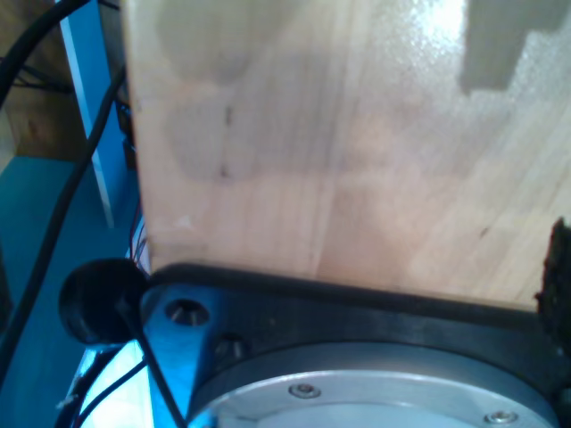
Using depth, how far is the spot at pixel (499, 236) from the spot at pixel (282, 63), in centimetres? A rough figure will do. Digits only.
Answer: 6
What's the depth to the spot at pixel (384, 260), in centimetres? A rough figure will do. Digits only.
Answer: 12
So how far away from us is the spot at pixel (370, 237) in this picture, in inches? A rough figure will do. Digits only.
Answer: 5
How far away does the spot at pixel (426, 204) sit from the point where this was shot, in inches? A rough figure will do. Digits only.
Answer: 4
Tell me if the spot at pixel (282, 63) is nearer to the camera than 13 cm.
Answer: Yes
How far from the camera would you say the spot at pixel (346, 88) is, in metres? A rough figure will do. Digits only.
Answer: 0.09
